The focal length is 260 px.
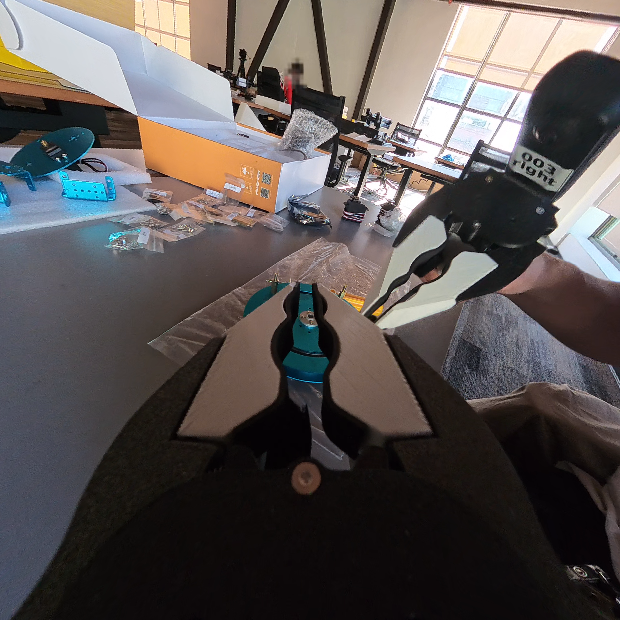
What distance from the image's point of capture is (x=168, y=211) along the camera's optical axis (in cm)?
38.8

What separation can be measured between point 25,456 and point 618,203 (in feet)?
17.554

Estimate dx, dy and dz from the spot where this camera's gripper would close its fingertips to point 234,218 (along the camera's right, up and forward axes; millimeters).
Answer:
(-123, 135, 270)

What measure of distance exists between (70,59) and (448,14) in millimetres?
6683

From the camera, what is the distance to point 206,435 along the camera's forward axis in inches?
2.49

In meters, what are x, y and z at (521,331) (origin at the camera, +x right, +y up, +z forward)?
(1.586, -0.158, 1.949)

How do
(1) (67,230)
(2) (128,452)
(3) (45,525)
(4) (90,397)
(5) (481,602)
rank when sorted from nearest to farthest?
1. (5) (481,602)
2. (2) (128,452)
3. (3) (45,525)
4. (4) (90,397)
5. (1) (67,230)

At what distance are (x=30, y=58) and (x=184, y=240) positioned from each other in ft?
1.724

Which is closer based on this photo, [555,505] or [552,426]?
[555,505]

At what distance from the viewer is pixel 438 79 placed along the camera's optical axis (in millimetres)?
4865

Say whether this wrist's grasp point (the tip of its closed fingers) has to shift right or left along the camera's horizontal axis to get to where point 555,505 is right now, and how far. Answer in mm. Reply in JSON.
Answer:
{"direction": "right", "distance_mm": 300}

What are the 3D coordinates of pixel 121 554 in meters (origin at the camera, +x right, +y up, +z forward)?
(-0.030, -0.039, 0.042)

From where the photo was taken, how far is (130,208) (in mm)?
369

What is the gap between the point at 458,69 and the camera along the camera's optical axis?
4673 mm

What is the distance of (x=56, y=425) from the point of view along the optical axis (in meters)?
0.154

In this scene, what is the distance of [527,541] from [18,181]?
0.562 metres

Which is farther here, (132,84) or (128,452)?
(132,84)

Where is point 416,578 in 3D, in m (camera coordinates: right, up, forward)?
(0.016, -0.041, 0.040)

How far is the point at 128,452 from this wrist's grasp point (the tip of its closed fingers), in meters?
0.112

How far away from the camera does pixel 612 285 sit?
0.942 feet

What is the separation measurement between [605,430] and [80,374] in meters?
0.627

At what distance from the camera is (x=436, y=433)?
0.064 metres

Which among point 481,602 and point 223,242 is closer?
point 481,602

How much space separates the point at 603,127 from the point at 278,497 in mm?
206

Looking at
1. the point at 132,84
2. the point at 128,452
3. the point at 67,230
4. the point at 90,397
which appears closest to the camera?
the point at 128,452

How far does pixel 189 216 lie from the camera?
0.379m

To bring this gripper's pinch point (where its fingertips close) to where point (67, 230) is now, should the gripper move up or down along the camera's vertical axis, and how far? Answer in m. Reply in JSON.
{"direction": "up", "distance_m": 0.077}
